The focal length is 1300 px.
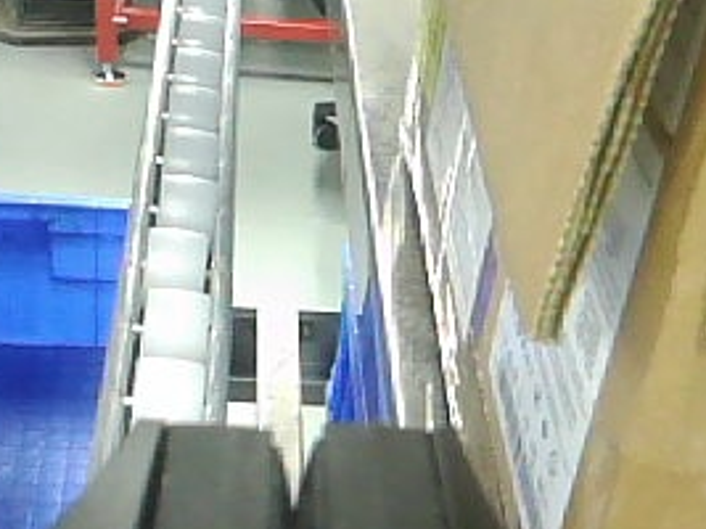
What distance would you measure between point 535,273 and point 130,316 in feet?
0.82

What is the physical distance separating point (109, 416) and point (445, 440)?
11.89 inches

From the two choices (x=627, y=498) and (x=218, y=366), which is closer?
(x=627, y=498)

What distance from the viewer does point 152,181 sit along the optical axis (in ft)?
1.68

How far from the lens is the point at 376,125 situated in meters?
0.50

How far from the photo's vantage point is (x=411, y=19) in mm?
581

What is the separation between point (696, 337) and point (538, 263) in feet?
0.10

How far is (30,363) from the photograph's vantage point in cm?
118.1

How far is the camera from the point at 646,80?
19.5 centimetres

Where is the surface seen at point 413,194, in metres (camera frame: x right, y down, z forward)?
(0.021, -0.025, 0.464)

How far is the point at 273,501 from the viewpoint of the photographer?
100 millimetres

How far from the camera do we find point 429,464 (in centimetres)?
10.4

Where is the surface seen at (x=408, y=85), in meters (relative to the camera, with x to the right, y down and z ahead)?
(0.022, -0.071, 0.517)

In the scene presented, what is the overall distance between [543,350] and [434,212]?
0.525 ft

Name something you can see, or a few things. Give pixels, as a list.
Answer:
- side label (511, 334)

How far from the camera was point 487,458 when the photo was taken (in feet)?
1.06
